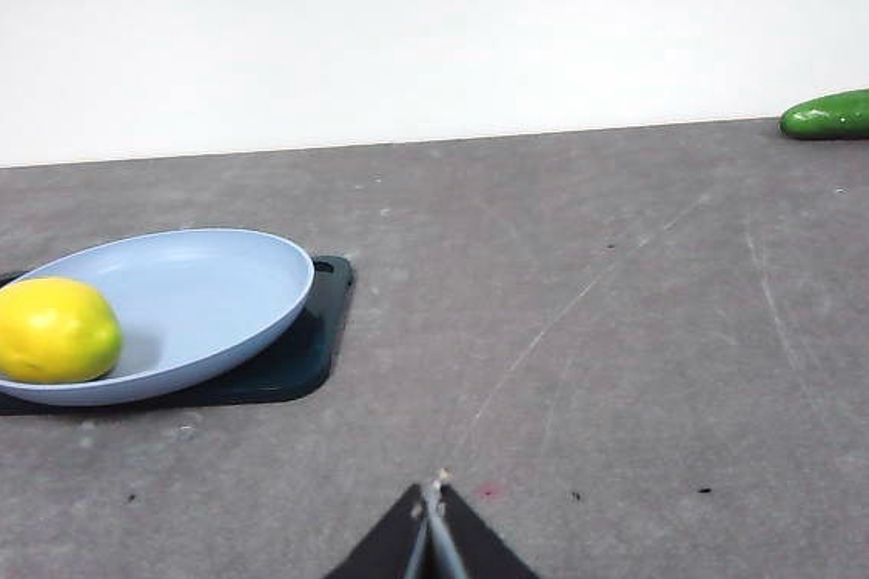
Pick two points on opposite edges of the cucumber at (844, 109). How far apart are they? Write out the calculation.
Physical size ≈ 4.1 cm
Edges: (844, 93), (844, 139)
Size in pixels = 139 − 93 = 46 px
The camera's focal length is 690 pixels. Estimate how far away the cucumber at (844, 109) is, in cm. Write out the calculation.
Distance from the camera = focal length × physical size ÷ size in pixels = 690 × 4.1 ÷ 46 = 61.5 cm
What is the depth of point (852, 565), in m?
0.255
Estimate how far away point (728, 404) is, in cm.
33.7
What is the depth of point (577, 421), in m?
0.336
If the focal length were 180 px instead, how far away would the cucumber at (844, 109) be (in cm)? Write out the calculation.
Distance from the camera = focal length × physical size ÷ size in pixels = 180 × 4.1 ÷ 46 = 16.0 cm
